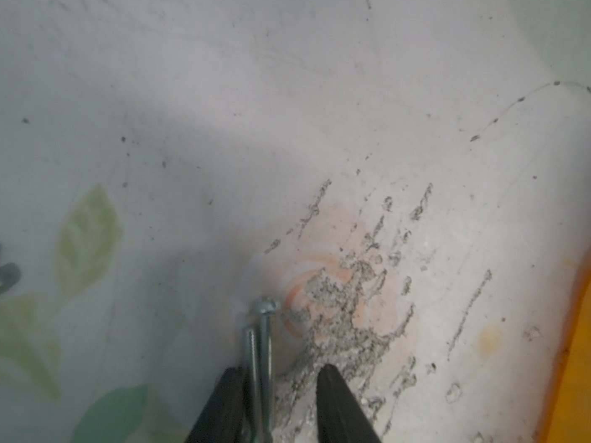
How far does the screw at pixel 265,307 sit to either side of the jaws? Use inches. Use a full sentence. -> Centering the tool tip on the screw at pixel 265,307 calls for a sideways translation of 0.2in to the left.
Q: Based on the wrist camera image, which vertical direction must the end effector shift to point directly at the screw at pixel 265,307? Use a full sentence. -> In image space, the end effector points at the screw at pixel 265,307 after moving up.
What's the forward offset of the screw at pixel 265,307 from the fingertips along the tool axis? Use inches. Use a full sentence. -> The remaining forward travel before the fingers are even with the screw at pixel 265,307 is 0.4in.
